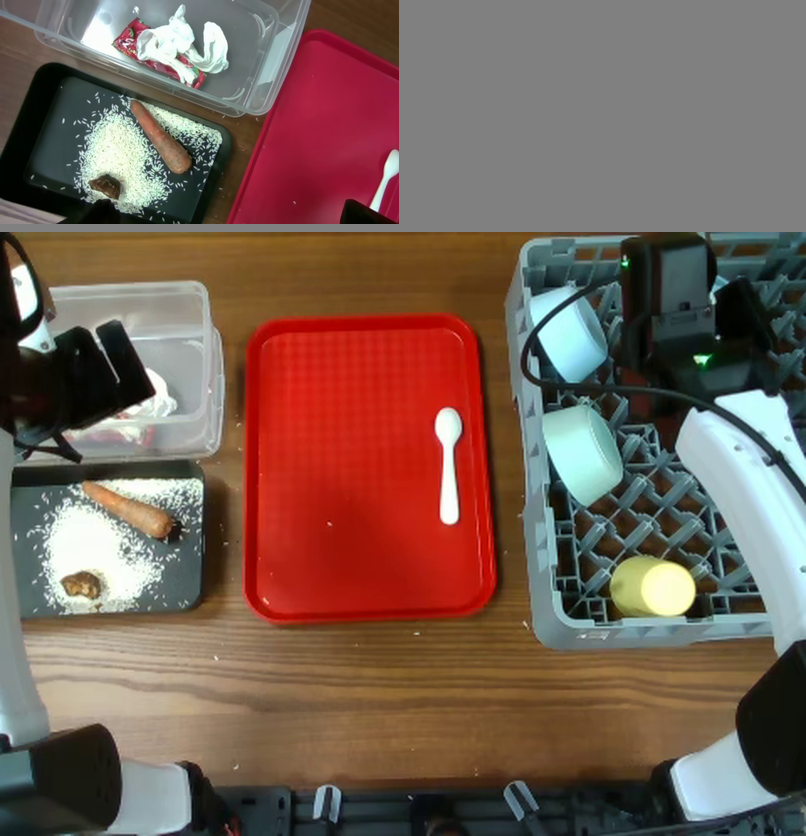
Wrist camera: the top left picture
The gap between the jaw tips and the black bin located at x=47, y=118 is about 35.0 cm.
